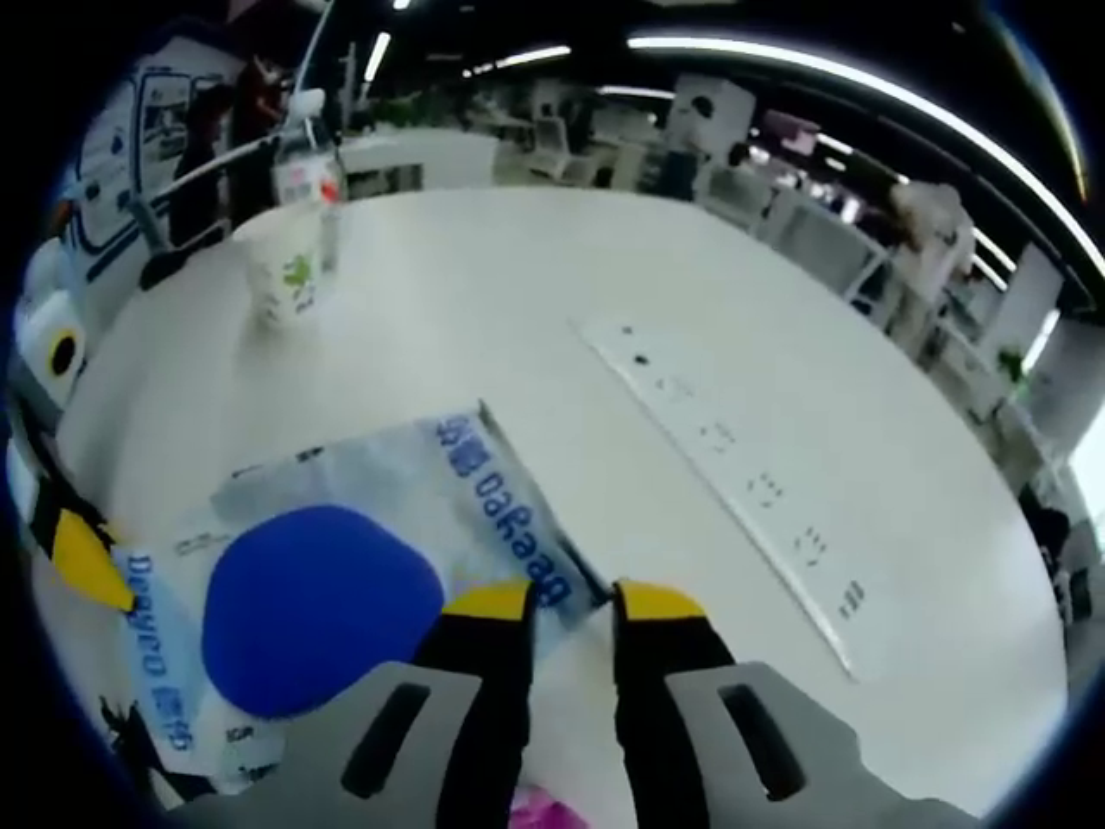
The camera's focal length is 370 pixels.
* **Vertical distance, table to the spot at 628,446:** 0.0 inches.
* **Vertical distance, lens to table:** 5.4 inches.
